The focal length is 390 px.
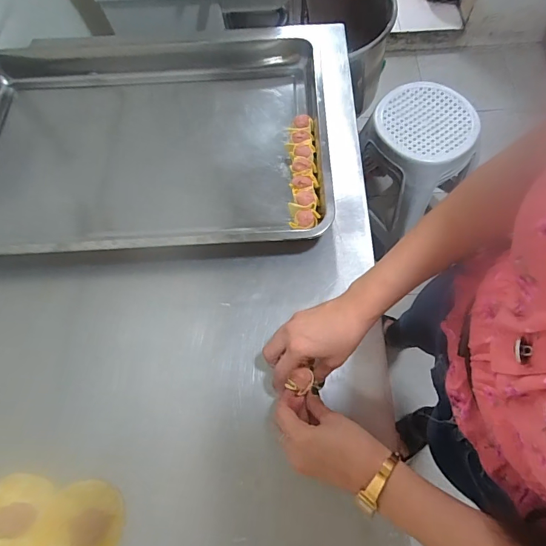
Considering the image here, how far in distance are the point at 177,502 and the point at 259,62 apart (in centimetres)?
65.4

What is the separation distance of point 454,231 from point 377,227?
887 mm

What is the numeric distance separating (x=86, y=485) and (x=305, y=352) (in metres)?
0.281

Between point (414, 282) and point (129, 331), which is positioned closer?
point (414, 282)

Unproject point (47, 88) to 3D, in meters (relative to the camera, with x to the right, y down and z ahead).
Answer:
(-0.401, -0.337, 0.701)

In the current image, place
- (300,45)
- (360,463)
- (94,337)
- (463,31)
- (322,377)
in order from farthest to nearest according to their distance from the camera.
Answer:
(463,31)
(300,45)
(94,337)
(322,377)
(360,463)

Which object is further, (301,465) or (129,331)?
(129,331)

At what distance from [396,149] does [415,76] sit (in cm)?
104.9

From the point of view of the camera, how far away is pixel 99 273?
56.2cm

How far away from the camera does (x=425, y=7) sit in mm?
1562

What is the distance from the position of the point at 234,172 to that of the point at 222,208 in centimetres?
6.9

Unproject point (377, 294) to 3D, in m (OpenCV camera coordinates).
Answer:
(0.107, 0.019, 0.390)

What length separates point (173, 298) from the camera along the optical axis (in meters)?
0.539

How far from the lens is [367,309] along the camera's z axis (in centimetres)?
39.4

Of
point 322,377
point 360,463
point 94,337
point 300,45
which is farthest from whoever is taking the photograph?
point 300,45

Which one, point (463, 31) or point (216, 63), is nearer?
point (216, 63)

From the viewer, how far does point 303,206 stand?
52.5cm

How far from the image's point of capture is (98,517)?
1.499 ft

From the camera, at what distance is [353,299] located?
405 mm

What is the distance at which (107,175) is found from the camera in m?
0.626

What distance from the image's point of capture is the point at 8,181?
653 mm

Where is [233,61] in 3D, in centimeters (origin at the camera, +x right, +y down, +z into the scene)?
(-6.9, -38.2, 66.4)

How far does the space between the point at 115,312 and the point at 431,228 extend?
41.1 centimetres
